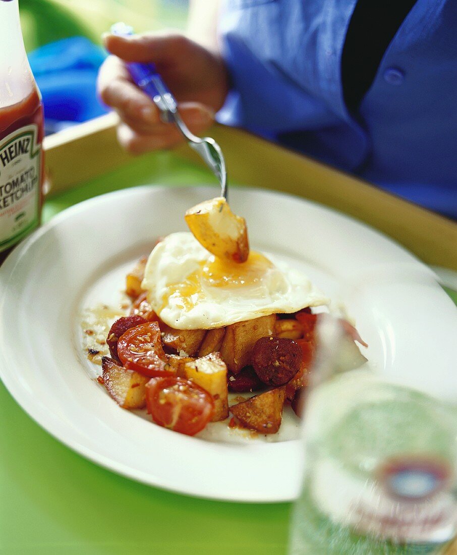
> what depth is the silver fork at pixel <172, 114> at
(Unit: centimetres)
About 61.9 centimetres.
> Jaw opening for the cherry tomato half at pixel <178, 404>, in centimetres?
About 3.7 centimetres.
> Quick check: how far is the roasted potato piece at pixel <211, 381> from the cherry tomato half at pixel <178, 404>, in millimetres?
It comes to 22 millimetres.
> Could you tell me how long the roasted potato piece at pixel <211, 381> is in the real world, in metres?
Approximately 0.035 metres.
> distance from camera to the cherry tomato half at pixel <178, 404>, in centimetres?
Around 45.1 centimetres.
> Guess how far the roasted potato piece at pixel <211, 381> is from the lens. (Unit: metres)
The camera is 0.460 metres from the roasted potato piece at pixel <211, 381>.
